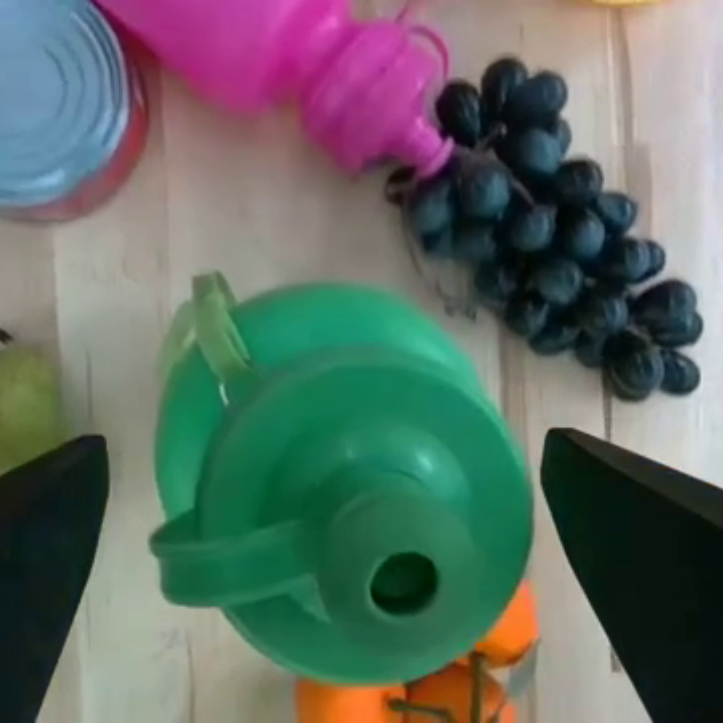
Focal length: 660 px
gripper approach offset of the magenta bottle seen at x=264, y=53	137 millimetres
TCP lateral offset to the magenta bottle seen at x=264, y=53	16 millimetres left
jaw tip to the green bottle seen at x=348, y=493 distance	11 millimetres
